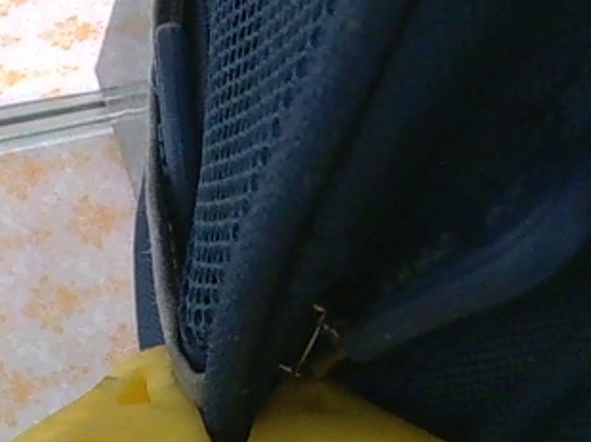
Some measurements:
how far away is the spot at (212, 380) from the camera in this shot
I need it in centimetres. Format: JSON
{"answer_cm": 7.8}
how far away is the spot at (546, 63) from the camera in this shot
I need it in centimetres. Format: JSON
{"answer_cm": 6.5}
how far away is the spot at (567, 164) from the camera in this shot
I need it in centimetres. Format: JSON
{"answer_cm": 6.6}
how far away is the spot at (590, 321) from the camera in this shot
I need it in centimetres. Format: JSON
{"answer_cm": 7.3}
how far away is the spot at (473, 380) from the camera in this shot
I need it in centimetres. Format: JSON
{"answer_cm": 8.0}
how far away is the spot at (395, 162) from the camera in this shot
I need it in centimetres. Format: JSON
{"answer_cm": 6.6}
